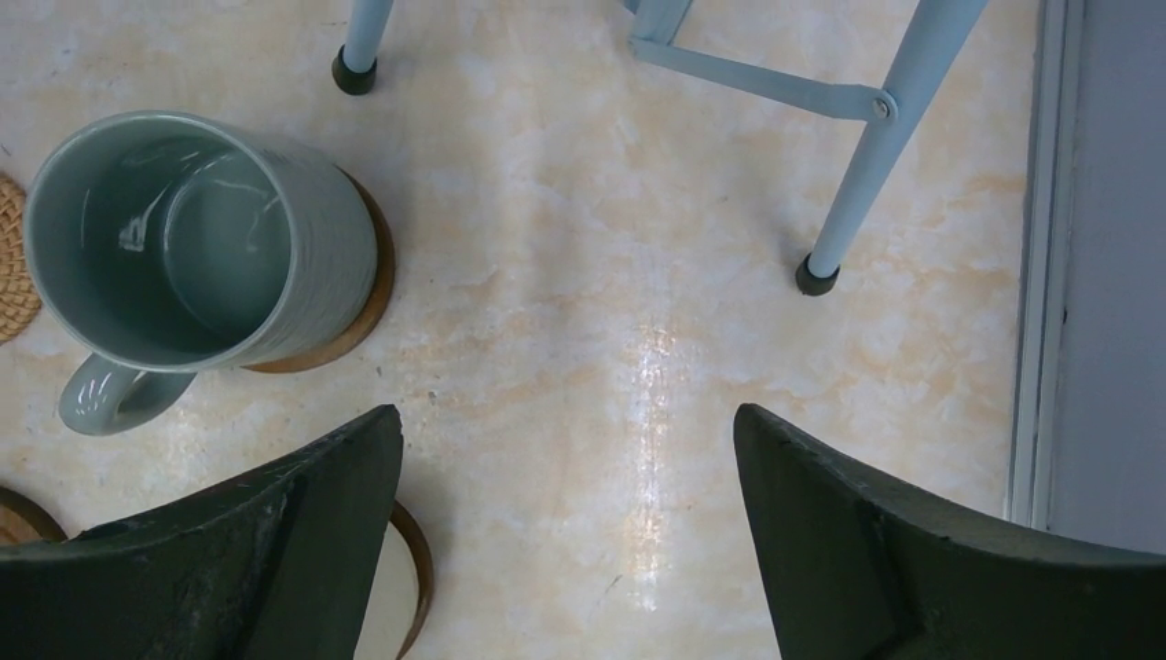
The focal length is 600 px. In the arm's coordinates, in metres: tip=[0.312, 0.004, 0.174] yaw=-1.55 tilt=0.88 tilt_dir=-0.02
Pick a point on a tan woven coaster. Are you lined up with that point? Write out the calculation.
Tan woven coaster: pixel (18, 294)
Spot straight below the gripper: (557, 376)
Error right in the image ~ -0.261 m
Error up in the image ~ 0.038 m
Image right, in the arm's axes = (cos(yaw), sin(yaw)) = (cos(-1.55), sin(-1.55)) = (0.021, -1.000)
Image up, in the arm's axes = (-sin(yaw), cos(yaw)) = (1.000, 0.021)
Move = error right * image right + error up * image up = -0.261 * (0.021, -1.000) + 0.038 * (1.000, 0.021) = (0.033, 0.262) m
Goal = tip + move = (0.312, 0.004) + (0.033, 0.262) = (0.345, 0.266) m
Distance to move = sqrt(0.033**2 + 0.262**2) = 0.264 m
Lined up (within 0.02 m)? 0.264 >= 0.02, so no
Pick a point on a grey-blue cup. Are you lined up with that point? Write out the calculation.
Grey-blue cup: pixel (200, 241)
Spot straight below the gripper: (557, 376)
Error right in the image ~ -0.169 m
Error up in the image ~ 0.064 m
Image right, in the arm's axes = (cos(yaw), sin(yaw)) = (cos(-1.55), sin(-1.55)) = (0.021, -1.000)
Image up, in the arm's axes = (-sin(yaw), cos(yaw)) = (1.000, 0.021)
Move = error right * image right + error up * image up = -0.169 * (0.021, -1.000) + 0.064 * (1.000, 0.021) = (0.060, 0.170) m
Goal = tip + move = (0.312, 0.004) + (0.060, 0.170) = (0.372, 0.174) m
Distance to move = sqrt(0.060**2 + 0.170**2) = 0.180 m
Lined up (within 0.02 m)? 0.180 >= 0.02, so no
